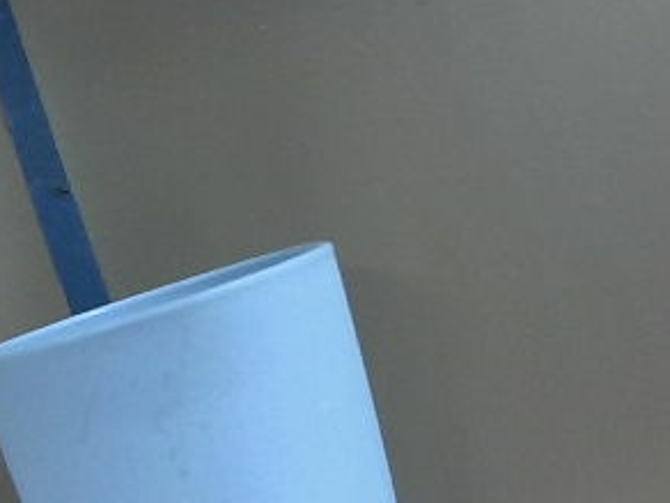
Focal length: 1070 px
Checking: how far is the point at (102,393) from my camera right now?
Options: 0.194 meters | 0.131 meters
0.194 meters
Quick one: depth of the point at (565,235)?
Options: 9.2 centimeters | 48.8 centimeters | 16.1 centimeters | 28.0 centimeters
28.0 centimeters
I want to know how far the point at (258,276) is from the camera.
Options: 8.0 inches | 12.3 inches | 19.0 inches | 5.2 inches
8.0 inches
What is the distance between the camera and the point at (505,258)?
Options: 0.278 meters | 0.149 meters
0.278 meters
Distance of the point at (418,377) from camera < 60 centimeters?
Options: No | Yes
Yes
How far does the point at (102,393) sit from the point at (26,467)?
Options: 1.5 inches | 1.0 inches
1.0 inches
